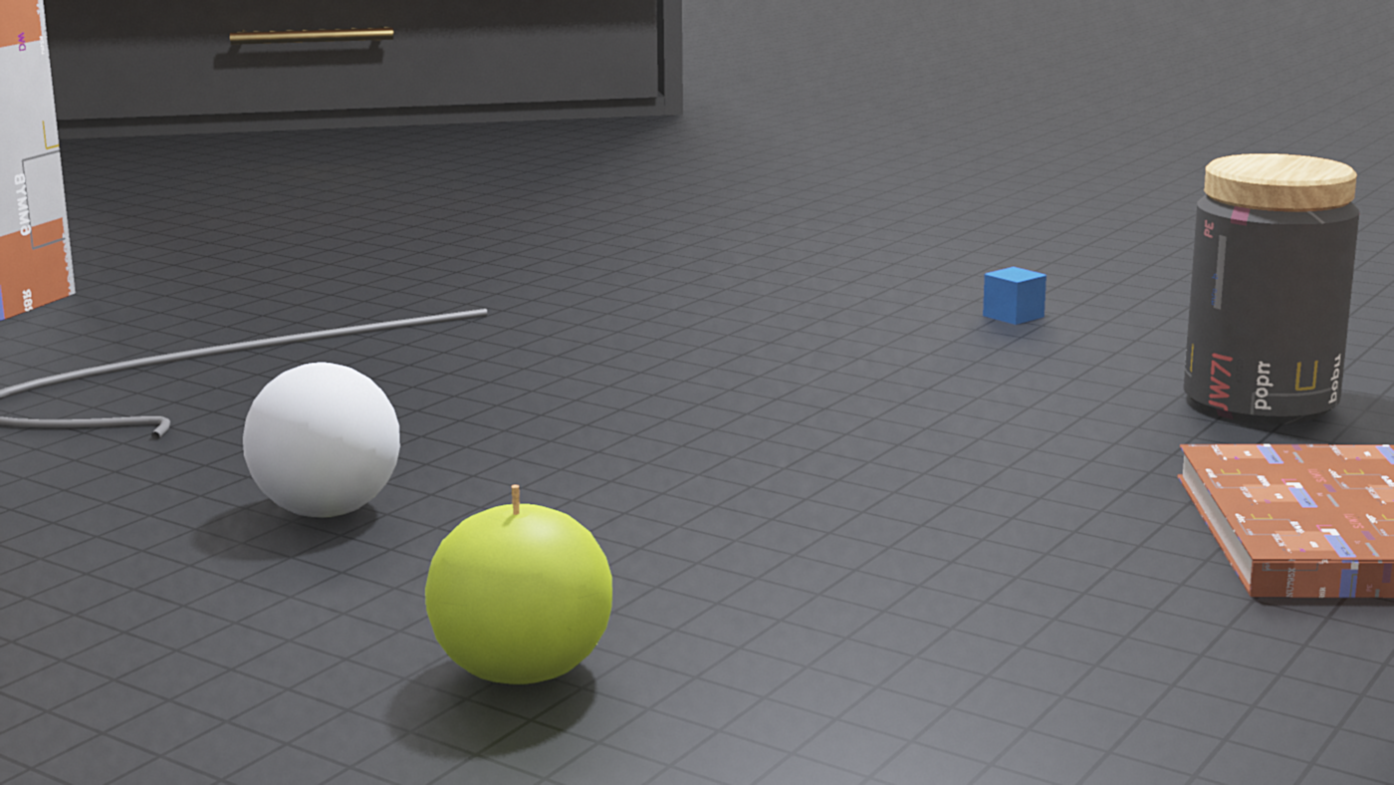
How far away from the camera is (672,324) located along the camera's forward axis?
1118mm

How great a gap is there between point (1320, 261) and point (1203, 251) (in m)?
0.056

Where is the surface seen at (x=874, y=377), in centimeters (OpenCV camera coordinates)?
(9.5, -0.8, 101.6)

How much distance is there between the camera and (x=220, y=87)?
1725 millimetres

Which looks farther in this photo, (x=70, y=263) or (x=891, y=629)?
(x=70, y=263)

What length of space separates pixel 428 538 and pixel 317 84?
1026 mm

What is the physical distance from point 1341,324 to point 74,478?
61.0 centimetres

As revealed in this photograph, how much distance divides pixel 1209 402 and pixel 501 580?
44.7 centimetres

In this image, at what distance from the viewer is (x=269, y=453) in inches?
31.26

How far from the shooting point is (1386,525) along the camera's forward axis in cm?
76.7

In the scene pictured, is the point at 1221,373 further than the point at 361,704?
Yes

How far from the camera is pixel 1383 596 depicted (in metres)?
0.738

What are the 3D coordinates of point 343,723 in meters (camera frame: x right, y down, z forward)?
(-0.120, 0.113, 0.645)

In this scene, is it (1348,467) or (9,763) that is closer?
(9,763)

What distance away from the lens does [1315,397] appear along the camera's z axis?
3.054ft

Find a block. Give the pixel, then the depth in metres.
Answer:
(1014, 295), 1.108 metres

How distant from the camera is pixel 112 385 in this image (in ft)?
3.323

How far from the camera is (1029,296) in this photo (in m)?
1.114
